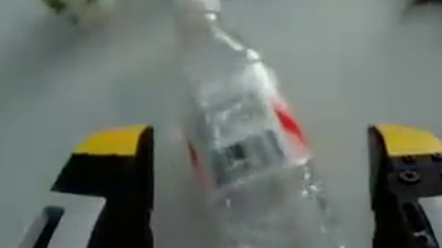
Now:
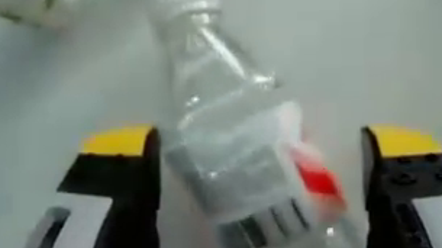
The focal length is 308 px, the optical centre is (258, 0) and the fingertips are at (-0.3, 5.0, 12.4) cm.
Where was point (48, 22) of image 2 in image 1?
[85, 17]
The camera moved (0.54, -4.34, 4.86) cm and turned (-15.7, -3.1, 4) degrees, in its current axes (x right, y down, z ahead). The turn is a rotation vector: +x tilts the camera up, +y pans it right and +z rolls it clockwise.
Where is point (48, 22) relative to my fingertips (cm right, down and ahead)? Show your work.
Same point in image 1: (85, 17)
Lens distortion: noticeable, but triangulation still works here
Corrected for the turn = (85, 17) rotated by (15.7, 3.1, -4) degrees = (102, -56)
Shift in y = -56 - 22 = -78 px
Pixels from centre = -56 - 0 = -56 px
Depth = (focal length × move down - pixels from centre × move ahead) / shift = (308 × (-4.34) - (-56) × 4.86) / (-78) = (-1336.72 - (-272.16)) / (-78) = -1064.56 / (-78) = 13.6 cm
Right of the camera ≈ -11.2 cm
Down from the camera ≈ 1.2 cm
From the fingertips = (right, down, depth) - fingertips = (-11.2, 1.2, 13.6) - (-0.3, 5.0, 12.4) = (-10.9, -3.8, 1.2) cm
Between the fingers? no
